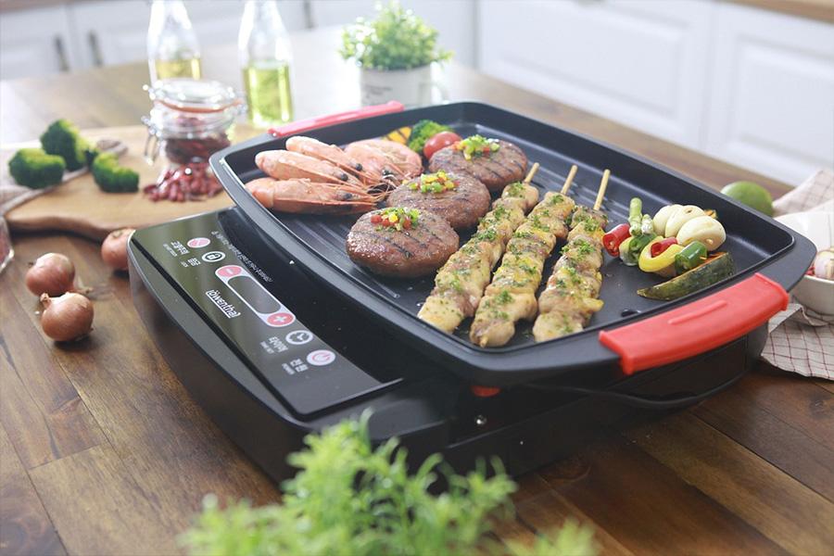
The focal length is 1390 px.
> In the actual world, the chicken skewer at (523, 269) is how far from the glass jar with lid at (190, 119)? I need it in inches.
20.7 in
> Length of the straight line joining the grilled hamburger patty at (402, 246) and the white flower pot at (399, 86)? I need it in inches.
20.2 in
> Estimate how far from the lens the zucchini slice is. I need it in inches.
40.9 in
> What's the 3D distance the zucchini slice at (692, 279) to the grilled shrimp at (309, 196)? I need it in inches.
13.2 in
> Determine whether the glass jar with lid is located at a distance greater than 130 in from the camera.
no
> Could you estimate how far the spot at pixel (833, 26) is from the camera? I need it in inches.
78.2 in
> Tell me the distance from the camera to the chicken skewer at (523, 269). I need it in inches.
42.3 in
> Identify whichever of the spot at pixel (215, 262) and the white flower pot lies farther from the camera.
the white flower pot
